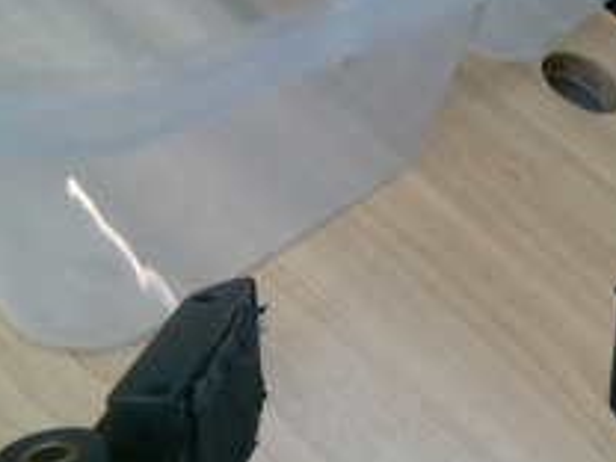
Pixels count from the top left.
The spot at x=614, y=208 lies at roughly 28.4 centimetres from the camera.
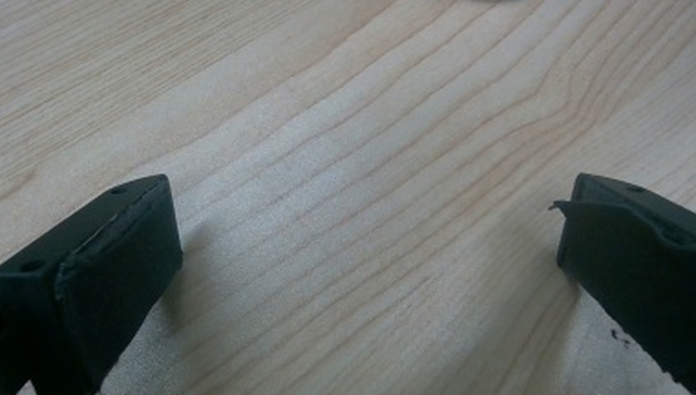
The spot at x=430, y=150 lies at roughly 11.3 centimetres from the camera.
